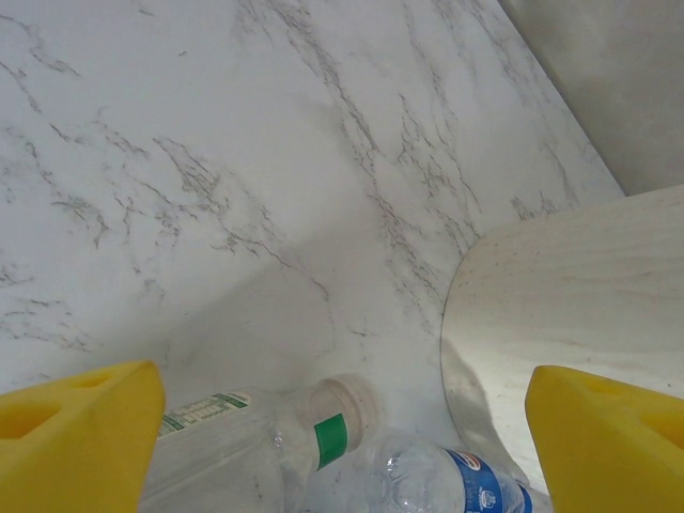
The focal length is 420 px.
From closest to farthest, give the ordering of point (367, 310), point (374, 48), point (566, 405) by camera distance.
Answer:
1. point (566, 405)
2. point (367, 310)
3. point (374, 48)

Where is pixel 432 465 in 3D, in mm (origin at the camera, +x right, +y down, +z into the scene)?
(51, 118, 232)

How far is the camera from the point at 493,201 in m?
0.374

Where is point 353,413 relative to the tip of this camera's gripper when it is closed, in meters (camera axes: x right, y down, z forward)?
(0.006, 0.054, 0.124)

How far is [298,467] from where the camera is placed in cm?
19.1

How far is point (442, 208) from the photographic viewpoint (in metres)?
0.334

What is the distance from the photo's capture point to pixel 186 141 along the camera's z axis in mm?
220

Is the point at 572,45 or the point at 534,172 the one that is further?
the point at 572,45

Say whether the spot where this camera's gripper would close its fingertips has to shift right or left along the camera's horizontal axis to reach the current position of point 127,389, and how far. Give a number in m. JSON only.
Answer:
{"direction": "left", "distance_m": 0.043}

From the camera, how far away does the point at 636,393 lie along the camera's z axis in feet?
0.250

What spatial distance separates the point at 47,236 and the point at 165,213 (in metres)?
0.051

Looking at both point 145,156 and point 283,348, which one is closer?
point 145,156

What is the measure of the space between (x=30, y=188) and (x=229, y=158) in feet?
0.307

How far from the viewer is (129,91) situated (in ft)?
0.674

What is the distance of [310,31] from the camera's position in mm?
272

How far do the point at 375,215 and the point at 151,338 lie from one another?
16.2 cm

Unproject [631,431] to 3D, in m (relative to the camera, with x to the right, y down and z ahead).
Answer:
(0.045, 0.027, 0.064)

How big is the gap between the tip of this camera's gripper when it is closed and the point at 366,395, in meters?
0.143

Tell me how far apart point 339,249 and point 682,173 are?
522 millimetres

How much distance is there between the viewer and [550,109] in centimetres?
45.1

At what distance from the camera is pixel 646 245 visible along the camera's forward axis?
224 millimetres

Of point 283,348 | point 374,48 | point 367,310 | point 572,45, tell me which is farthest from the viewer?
point 572,45

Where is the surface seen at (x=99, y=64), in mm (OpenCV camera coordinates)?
(-115, -91, 198)

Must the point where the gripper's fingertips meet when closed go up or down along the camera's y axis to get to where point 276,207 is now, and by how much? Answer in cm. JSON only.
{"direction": "up", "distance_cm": 5.7}

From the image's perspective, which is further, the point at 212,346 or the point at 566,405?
the point at 212,346

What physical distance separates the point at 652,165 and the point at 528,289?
0.416m

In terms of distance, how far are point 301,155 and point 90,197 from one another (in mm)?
120
